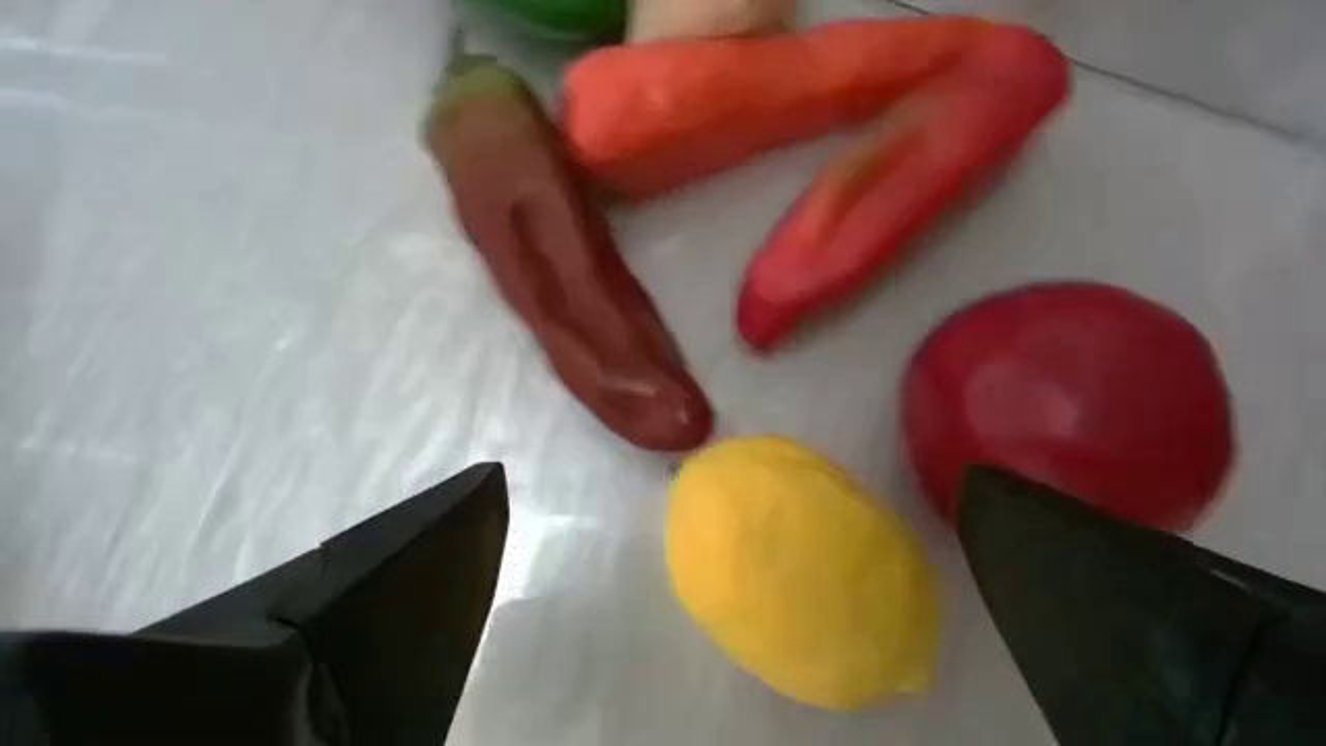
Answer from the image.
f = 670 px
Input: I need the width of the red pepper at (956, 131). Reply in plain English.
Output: My estimate is 3.1cm.
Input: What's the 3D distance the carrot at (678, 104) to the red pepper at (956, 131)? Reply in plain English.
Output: roughly 7.7cm
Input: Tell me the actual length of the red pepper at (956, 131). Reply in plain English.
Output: About 12.1cm.
